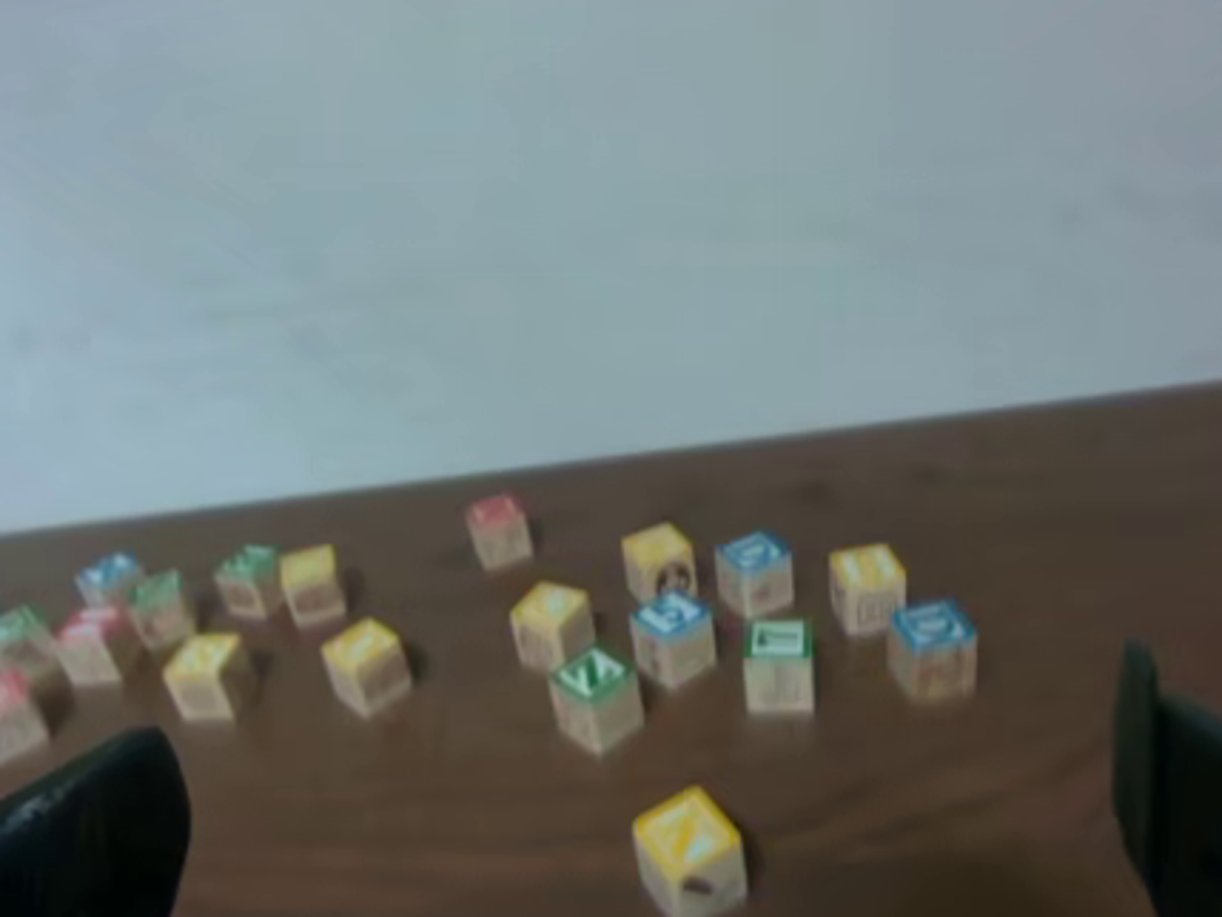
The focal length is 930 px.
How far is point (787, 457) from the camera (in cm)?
63.7
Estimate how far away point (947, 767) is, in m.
0.386
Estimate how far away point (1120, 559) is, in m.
0.491
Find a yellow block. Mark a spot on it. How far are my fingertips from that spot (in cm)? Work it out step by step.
Where the fingertips would meet: at (626, 799), depth ≈ 9.5 cm
Yellow block: at (685, 832), depth ≈ 33.8 cm
Forward = object depth − fingertip depth = 33.8 − 9.5 = 24.3 cm
Right of the fingertips ≈ 2.1 cm
Down from the fingertips ≈ 10.2 cm
Straight-line distance = √(forward² + right² + down²) = √(24.3² + 2.1² + 10.2²) = 26.4 cm
